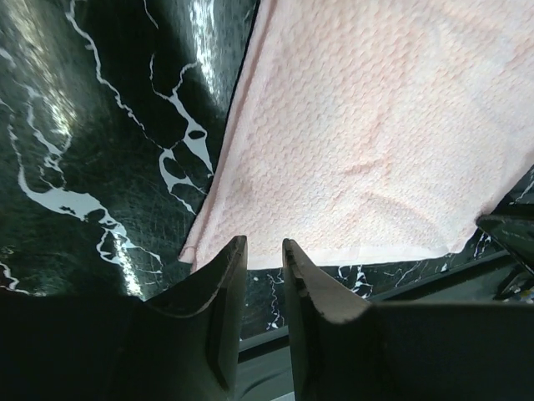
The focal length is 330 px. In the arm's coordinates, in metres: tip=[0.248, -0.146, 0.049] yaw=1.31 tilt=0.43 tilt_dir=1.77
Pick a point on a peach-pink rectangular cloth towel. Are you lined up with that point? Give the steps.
Peach-pink rectangular cloth towel: at (380, 127)
Going straight down, the gripper lands at: (238, 198)
Gap right in the picture ≈ 0.082 m
Gap up in the picture ≈ 0.029 m
Picture right, in the arm's axes = (cos(yaw), sin(yaw)) = (cos(1.31), sin(1.31)) = (0.258, 0.966)
Picture up, in the arm's axes = (-sin(yaw), cos(yaw)) = (-0.966, 0.258)
Move = gap right × picture right + gap up × picture up = 0.082 × (0.258, 0.966) + 0.029 × (-0.966, 0.258) = (-0.007, 0.087) m
Target = tip + move = (0.248, -0.146) + (-0.007, 0.087) = (0.241, -0.059) m
Length of the move = √((-0.007)² + 0.087²) = 0.087 m
Lined up (within 0.02 m)? 0.087 ≥ 0.02, so no
